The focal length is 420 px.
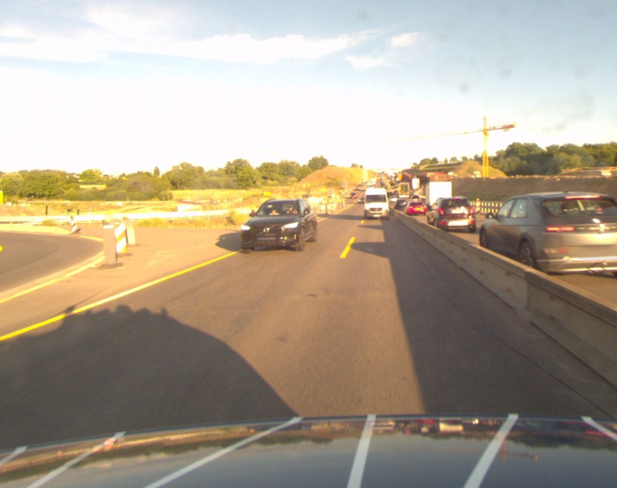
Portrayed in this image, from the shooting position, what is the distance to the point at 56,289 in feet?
34.0

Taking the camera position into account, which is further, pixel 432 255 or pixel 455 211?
pixel 455 211

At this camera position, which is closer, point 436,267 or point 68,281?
point 436,267

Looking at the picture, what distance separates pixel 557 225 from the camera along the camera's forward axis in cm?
581

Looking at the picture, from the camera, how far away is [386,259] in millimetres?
11679

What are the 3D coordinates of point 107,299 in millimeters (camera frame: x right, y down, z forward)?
(-3743, 1010, 8890)

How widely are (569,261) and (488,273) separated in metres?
1.38

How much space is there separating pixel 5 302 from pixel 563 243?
10.1 metres

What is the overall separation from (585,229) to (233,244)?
1482 centimetres

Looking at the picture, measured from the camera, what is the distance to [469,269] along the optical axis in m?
7.94

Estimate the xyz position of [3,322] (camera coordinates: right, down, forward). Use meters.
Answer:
(-4.67, 1.18, 7.59)

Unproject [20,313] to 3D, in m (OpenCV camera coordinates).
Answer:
(-4.78, 1.13, 8.18)

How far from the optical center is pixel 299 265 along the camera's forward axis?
1168cm

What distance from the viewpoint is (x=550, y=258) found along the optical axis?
18.8 ft

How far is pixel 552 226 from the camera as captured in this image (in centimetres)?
590

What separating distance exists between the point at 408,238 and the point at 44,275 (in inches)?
485

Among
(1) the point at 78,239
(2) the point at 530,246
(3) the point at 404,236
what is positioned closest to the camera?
(2) the point at 530,246

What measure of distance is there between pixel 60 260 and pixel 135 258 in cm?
307

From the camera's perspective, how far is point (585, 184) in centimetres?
3661

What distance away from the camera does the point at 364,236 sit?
63.7 feet

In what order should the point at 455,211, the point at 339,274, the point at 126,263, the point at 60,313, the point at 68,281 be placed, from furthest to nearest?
1. the point at 455,211
2. the point at 126,263
3. the point at 68,281
4. the point at 339,274
5. the point at 60,313

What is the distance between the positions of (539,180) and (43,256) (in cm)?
5127

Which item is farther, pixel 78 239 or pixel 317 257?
pixel 78 239
